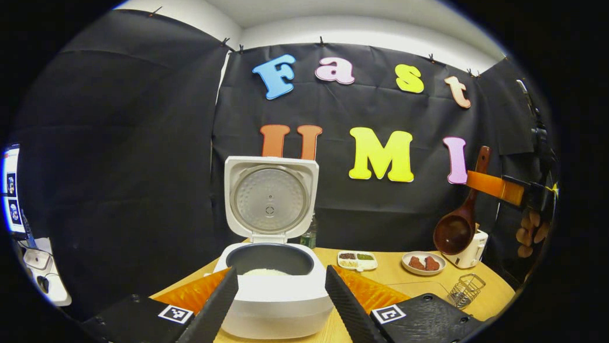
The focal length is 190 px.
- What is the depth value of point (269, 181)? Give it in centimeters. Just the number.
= 45.1
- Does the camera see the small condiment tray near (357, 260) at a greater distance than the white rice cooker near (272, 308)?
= Yes.
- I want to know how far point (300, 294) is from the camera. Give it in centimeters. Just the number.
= 22.0
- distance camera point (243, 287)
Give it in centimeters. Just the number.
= 21.8
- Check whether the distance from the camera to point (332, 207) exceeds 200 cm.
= No.
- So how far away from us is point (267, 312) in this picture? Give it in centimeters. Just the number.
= 19.6
